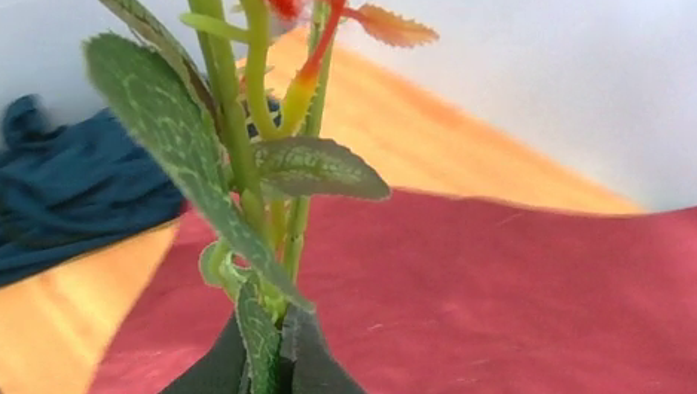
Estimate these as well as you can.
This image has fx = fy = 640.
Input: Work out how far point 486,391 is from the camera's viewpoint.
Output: 49.5 cm
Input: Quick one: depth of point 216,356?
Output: 10.4 cm
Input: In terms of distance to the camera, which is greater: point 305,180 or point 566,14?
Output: point 566,14
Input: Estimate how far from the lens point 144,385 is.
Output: 51.0 cm
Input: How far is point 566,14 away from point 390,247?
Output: 25.2 cm
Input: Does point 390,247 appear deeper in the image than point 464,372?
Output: yes
